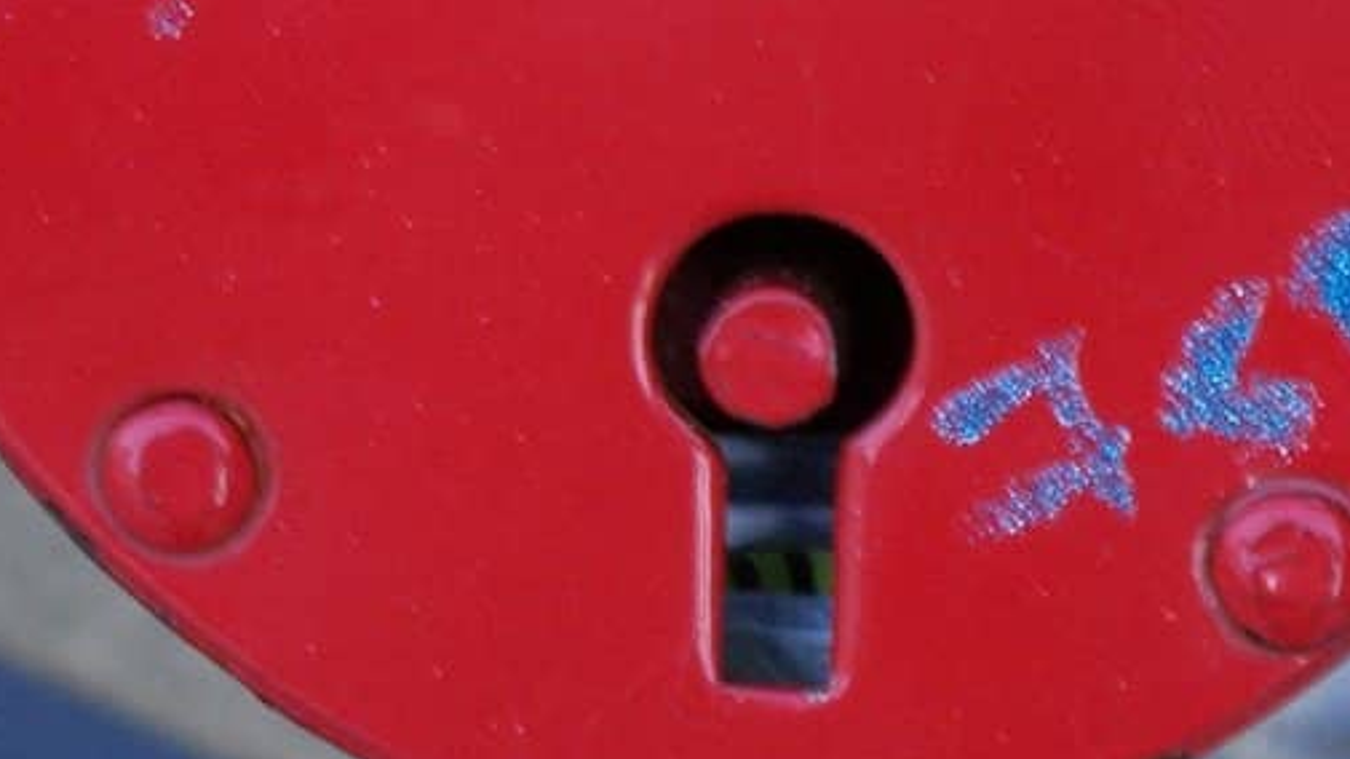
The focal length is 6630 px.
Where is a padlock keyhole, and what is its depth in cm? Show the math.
Pixel: (781, 423)
Opposite edges: (773, 688), (787, 217)
Apparent span = √((787 - 773)² + (688 - 217)²) = 471 px
Actual span ≈ 1.3 cm
Distance from the camera = focal length × actual span / apparent span = 6630 × 1.3 / 471 = 18.3 cm
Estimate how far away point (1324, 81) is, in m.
0.18
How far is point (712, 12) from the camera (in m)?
0.18
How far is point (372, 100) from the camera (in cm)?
18.6
